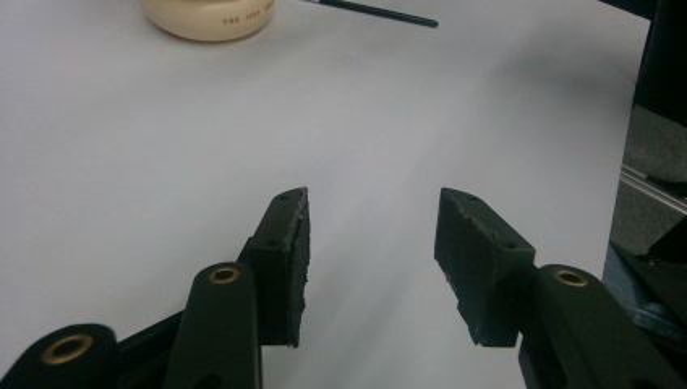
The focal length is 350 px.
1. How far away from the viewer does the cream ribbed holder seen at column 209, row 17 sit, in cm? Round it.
25
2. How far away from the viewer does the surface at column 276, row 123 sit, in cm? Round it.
23
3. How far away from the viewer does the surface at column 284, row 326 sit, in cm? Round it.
8
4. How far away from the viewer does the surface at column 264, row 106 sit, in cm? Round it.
24
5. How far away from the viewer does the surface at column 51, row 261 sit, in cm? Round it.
16
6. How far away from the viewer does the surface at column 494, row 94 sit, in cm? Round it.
29
